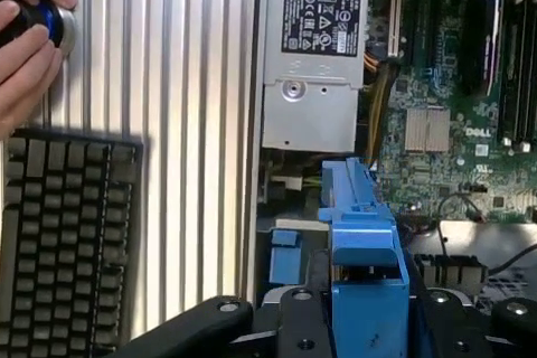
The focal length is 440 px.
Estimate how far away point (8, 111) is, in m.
0.398
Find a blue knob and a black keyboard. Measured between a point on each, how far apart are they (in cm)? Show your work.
Blue knob: pixel (47, 22), depth ≈ 41.6 cm
Black keyboard: pixel (65, 247), depth ≈ 43.2 cm
Difference across the image ≈ 21.9 cm
Depth difference = 43.2 - 41.6 = 1.6 cm
Distance = √(difference across the image² + depth difference²) = √(21.9² + 1.6²) = 22.0 cm
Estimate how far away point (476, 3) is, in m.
0.395
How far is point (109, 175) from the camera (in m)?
0.437
